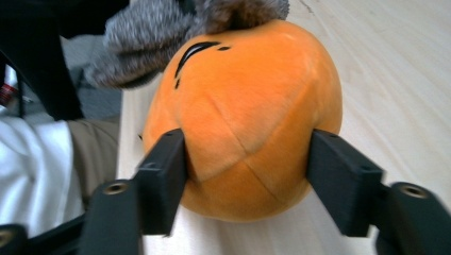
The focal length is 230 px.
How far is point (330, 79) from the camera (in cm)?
9.5
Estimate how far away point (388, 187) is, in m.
0.067
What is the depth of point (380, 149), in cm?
19.2
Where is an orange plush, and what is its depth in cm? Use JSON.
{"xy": [249, 91], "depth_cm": 8.7}
